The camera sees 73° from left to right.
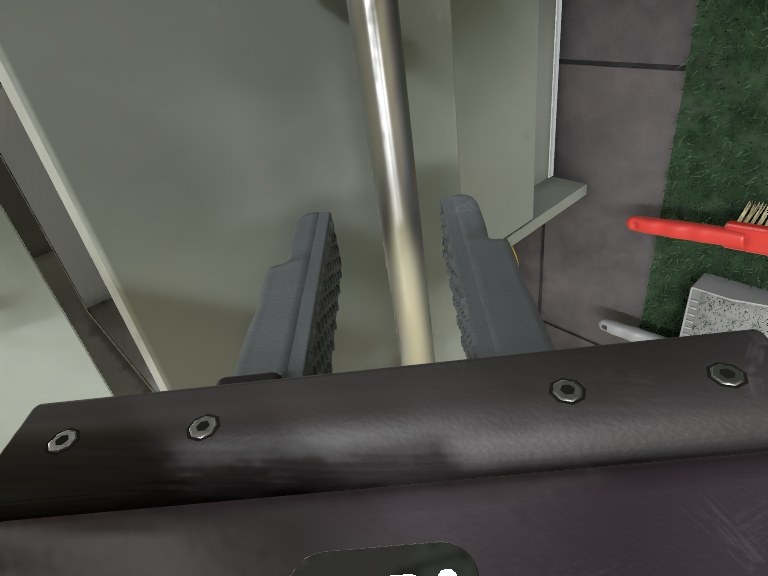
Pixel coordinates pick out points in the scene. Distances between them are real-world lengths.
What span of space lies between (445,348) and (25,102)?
19.8cm

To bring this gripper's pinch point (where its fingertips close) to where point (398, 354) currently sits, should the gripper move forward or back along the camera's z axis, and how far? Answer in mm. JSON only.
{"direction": "forward", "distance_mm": 76}

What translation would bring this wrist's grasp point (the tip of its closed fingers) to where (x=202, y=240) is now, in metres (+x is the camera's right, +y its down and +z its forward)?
(-0.055, 0.003, -0.008)

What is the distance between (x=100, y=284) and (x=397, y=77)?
625 mm

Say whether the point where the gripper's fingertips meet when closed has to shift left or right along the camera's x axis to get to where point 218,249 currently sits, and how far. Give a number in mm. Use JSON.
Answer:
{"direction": "left", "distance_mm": 52}

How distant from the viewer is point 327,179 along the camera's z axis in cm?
17.8

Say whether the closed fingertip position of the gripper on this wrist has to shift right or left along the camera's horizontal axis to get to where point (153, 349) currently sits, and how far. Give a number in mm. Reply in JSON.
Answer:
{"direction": "left", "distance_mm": 70}

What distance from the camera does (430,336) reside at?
175mm

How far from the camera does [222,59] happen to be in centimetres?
14.1

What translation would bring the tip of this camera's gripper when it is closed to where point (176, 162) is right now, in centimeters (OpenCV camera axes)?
(-5.8, -1.7, -2.1)

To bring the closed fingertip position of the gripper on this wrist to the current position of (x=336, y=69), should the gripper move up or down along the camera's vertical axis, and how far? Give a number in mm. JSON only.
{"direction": "up", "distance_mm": 52}

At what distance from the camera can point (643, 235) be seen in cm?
81.8

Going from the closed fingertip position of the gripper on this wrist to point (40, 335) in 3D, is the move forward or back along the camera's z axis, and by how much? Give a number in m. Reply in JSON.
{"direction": "forward", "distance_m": 0.204}

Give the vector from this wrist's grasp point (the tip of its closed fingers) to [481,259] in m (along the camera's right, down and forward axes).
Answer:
(0.021, 0.011, -0.040)

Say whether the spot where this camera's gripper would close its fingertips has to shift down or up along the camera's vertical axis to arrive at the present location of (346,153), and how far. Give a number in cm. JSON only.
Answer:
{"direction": "up", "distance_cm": 2.9}

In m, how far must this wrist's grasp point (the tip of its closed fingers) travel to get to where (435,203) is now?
0.064

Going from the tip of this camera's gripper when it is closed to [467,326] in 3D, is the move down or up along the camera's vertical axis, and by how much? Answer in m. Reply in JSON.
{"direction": "down", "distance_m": 0.025}

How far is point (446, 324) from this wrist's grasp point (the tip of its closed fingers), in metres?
0.105

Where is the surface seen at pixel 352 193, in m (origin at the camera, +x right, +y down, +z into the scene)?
(-0.011, -0.034, 0.188)

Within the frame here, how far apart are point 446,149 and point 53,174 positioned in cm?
13.9
